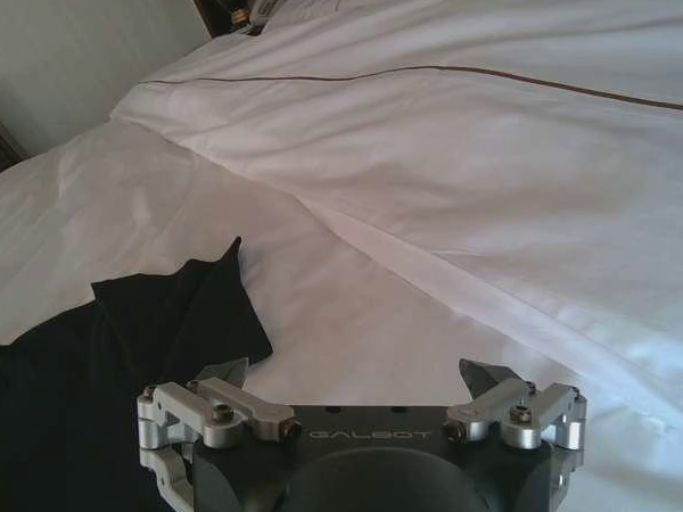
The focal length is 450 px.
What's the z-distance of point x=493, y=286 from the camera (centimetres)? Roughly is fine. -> 28
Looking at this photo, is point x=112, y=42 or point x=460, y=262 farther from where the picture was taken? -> point x=112, y=42
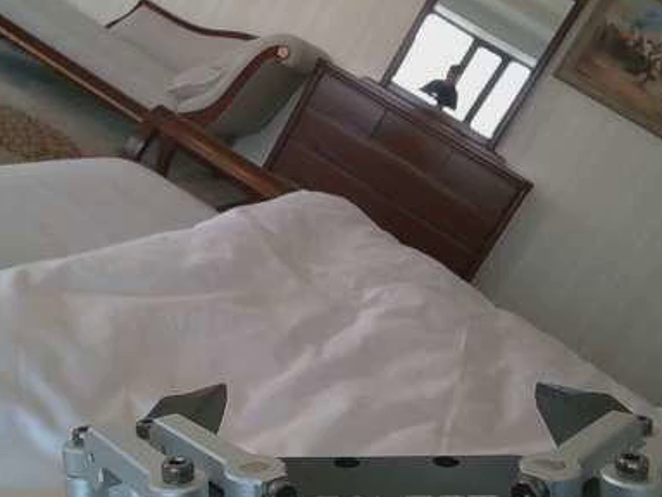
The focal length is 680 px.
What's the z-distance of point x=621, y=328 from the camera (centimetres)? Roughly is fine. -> 352
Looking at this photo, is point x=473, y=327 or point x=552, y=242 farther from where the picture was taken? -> point x=552, y=242
